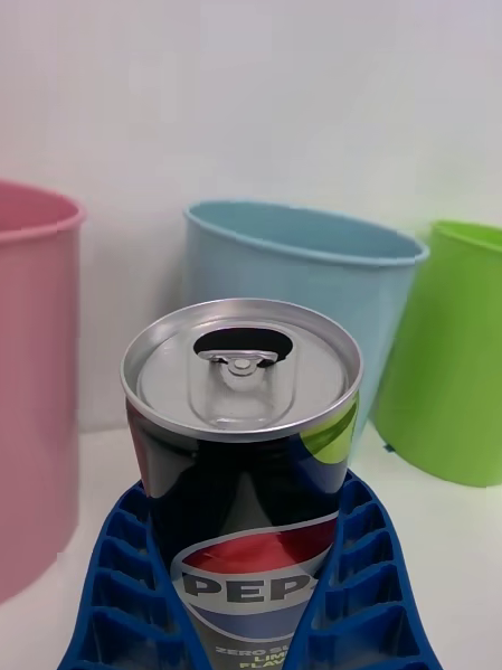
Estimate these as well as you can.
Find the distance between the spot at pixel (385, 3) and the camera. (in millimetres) Around 342 mm.
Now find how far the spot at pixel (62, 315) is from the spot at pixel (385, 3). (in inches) Approximately 13.4 in.
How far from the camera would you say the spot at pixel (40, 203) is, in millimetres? The spot at pixel (40, 203) sits about 276 mm away.
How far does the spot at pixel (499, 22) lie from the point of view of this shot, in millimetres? It's 381 mm away.
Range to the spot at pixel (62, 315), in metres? I'd say 0.228 m.
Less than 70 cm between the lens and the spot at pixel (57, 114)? yep
